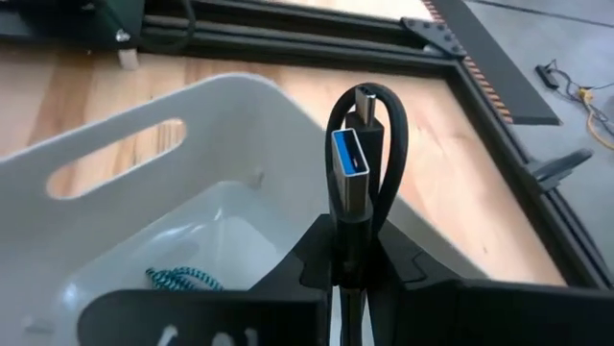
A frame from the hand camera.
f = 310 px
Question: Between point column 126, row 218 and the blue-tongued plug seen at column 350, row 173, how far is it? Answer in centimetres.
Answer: Roughly 13.4 centimetres.

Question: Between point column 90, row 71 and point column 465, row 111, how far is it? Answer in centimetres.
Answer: Roughly 33.3 centimetres.

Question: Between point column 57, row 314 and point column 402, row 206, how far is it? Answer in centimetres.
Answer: Roughly 16.4 centimetres.

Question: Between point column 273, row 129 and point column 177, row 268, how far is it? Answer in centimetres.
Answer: Roughly 8.6 centimetres.

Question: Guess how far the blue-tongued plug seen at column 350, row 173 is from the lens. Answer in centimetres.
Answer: Roughly 7.2 centimetres.

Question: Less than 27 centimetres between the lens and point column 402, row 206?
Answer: Yes.

